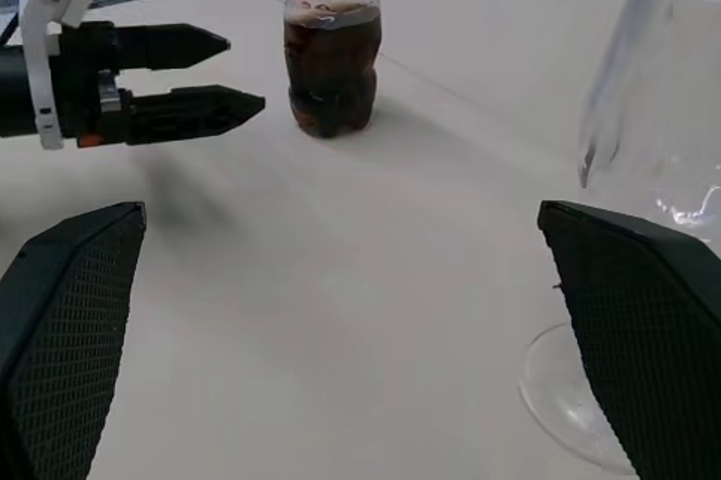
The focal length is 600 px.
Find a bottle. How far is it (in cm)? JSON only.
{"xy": [331, 11], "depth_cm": 36.7}
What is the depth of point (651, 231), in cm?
7.9
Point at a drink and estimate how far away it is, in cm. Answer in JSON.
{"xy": [331, 45], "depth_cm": 37.5}
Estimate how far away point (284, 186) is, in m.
0.378
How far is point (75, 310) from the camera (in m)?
0.071
